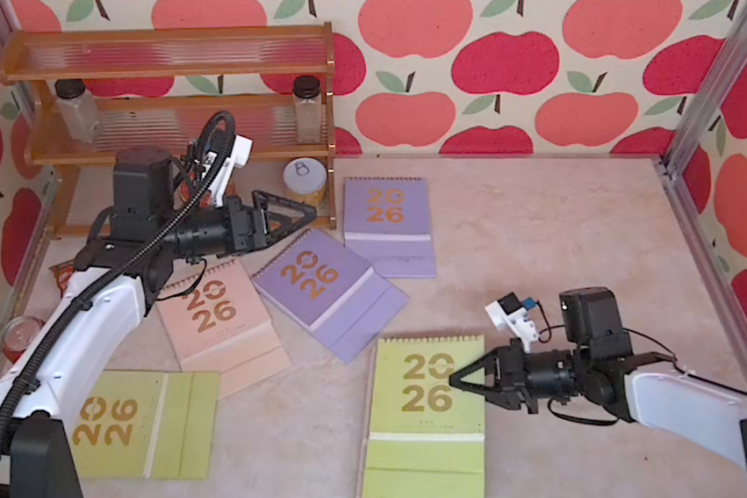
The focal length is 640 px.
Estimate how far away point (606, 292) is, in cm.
75.0
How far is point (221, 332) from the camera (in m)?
0.985
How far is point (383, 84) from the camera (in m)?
1.155
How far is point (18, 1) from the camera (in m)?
1.019
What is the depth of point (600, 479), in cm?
85.6
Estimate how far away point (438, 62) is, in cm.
111.6
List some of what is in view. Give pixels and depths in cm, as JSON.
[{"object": "pink calendar", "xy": [219, 323], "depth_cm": 99.3}, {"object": "orange wooden shelf rack", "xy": [268, 92], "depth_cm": 115.9}, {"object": "red cola can", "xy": [18, 330], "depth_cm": 86.8}]
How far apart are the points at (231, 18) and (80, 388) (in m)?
0.705
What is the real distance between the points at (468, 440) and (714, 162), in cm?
74.1
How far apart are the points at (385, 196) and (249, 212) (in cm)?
49.9
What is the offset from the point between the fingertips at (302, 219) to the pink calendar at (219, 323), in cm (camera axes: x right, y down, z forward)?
-13.9, 16.2, 21.2
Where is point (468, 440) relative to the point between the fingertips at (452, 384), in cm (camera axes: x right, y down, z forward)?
0.8, 5.3, -5.9
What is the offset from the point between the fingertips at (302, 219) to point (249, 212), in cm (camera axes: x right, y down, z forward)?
-5.3, -0.8, -8.1
